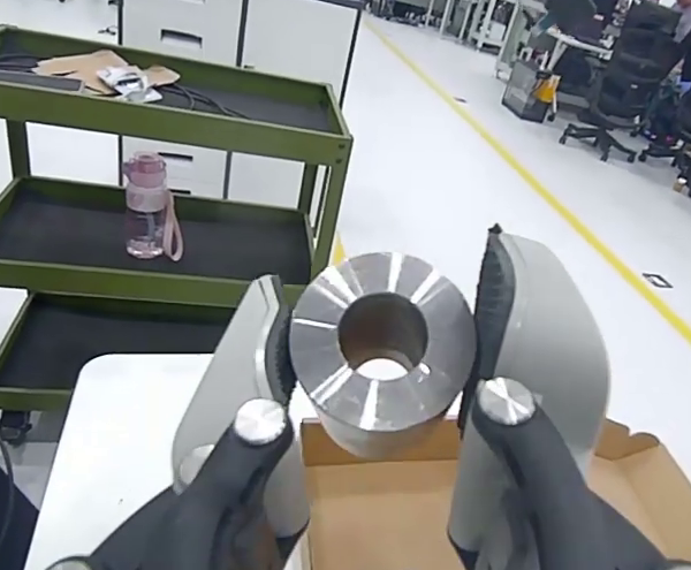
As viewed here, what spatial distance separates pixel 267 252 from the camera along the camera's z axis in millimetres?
1228

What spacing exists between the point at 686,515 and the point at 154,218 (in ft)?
3.309

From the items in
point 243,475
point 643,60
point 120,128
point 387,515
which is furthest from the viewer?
point 643,60

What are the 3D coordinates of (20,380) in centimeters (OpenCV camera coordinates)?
(-65.7, 19.1, 115.9)

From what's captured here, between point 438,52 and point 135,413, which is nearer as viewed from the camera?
point 135,413

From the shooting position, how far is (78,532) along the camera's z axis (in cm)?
50.3

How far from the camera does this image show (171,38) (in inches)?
64.17

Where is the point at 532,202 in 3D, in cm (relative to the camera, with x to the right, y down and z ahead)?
(91.3, -42.0, 264.6)

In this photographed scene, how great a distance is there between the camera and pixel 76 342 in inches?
49.99

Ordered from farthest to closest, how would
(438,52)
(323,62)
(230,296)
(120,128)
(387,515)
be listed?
(438,52), (323,62), (230,296), (120,128), (387,515)

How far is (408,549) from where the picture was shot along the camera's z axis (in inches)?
20.41

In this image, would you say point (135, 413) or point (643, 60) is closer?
point (135, 413)

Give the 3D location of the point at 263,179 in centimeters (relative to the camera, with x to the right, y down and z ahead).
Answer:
(-29.9, -37.9, 197.1)

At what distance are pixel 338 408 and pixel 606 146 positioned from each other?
401.4 cm

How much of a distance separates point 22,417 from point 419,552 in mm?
948

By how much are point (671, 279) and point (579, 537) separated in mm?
2520

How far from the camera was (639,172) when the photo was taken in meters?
3.388

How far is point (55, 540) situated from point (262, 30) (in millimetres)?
1526

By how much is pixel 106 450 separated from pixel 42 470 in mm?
678

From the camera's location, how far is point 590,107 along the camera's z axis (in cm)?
364.9

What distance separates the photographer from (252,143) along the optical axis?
0.891 meters

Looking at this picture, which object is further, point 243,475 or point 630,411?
point 630,411

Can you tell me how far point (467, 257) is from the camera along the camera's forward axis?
208.5 cm
